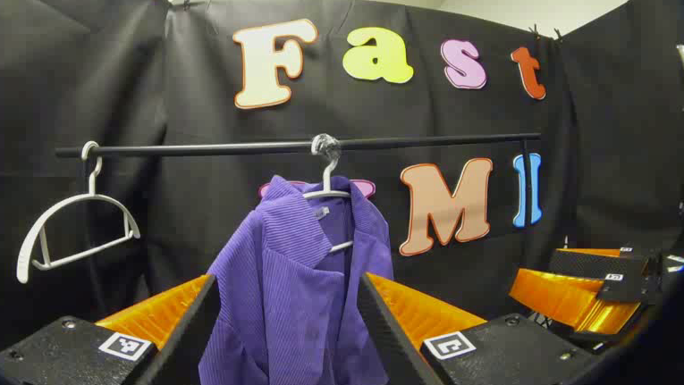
the black rail @ 299,147 distance to camera: 0.378 m
closer to viewer point 67,99 vs the purple shirt @ 291,301: the purple shirt @ 291,301
point 262,39 camera distance: 0.719 m
point 511,175 distance from lens: 0.832 m
point 279,297 distance from lens: 0.273 m
